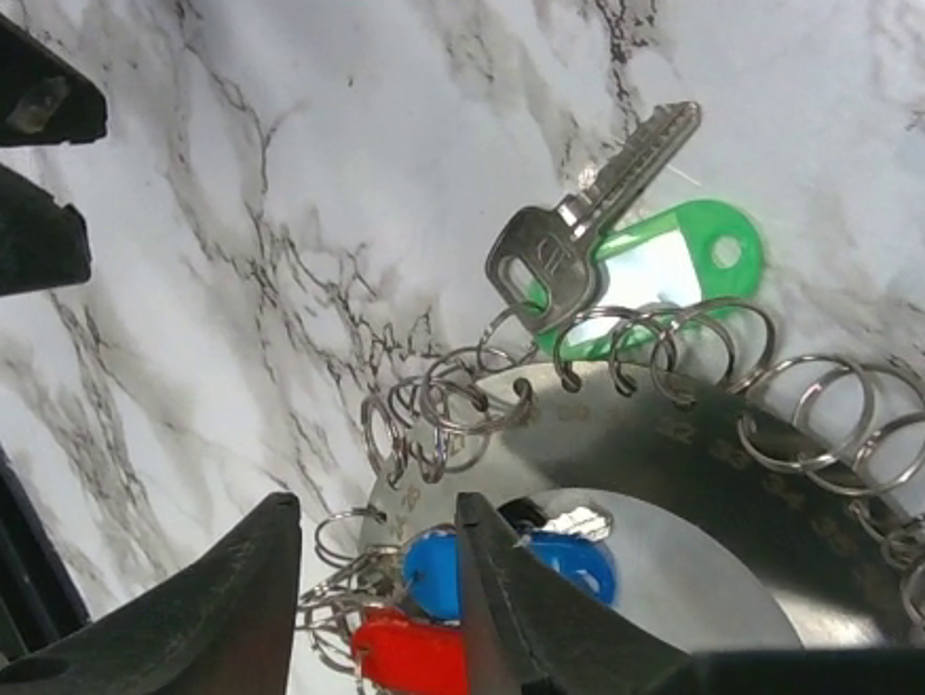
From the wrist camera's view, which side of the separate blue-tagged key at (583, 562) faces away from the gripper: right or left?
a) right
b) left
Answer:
a
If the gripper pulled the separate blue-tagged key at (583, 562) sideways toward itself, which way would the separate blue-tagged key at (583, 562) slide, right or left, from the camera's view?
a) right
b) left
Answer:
b
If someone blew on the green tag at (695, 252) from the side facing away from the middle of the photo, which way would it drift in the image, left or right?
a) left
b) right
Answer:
a
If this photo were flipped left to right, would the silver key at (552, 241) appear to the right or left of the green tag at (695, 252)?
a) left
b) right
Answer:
b
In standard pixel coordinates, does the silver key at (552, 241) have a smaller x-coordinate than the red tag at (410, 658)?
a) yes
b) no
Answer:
b
